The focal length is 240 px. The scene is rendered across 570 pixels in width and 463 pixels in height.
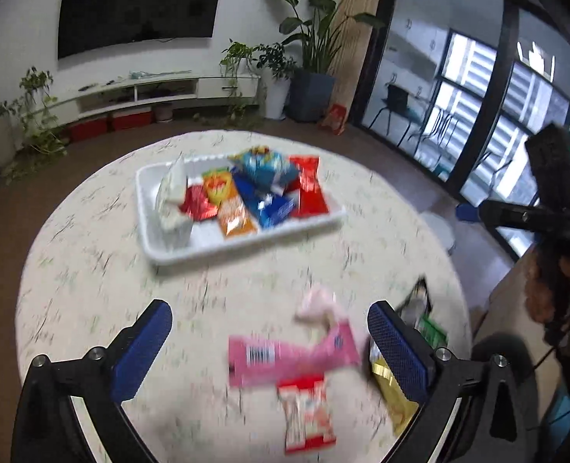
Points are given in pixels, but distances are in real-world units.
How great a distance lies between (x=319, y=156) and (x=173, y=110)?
1760 millimetres

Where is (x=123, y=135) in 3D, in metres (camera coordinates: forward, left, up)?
(1.367, 1.178, 0.716)

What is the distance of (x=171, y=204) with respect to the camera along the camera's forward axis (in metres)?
0.276

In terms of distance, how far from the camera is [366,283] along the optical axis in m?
0.296

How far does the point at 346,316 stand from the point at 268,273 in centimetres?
10.4

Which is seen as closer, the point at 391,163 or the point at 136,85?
the point at 136,85

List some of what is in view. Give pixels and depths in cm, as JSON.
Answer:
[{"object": "white tray", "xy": [149, 234], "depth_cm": 24.0}, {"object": "pink packet", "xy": [292, 356], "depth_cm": 19.3}, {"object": "red-and-white packet", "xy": [307, 418], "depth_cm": 16.3}, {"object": "floral cloth", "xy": [83, 265], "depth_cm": 21.1}]

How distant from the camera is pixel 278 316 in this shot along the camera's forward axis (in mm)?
237

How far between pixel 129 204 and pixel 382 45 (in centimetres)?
276.5

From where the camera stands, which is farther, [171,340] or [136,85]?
[136,85]

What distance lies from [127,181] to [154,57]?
1.825 m

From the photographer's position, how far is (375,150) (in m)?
2.113

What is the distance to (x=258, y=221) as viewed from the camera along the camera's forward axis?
0.327 meters

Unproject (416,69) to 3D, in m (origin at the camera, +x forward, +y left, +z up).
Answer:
(2.062, -1.619, 1.932)

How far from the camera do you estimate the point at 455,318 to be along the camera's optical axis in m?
0.271

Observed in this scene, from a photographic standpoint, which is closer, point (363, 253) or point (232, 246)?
point (232, 246)

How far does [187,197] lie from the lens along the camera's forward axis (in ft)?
1.031

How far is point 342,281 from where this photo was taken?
290 millimetres
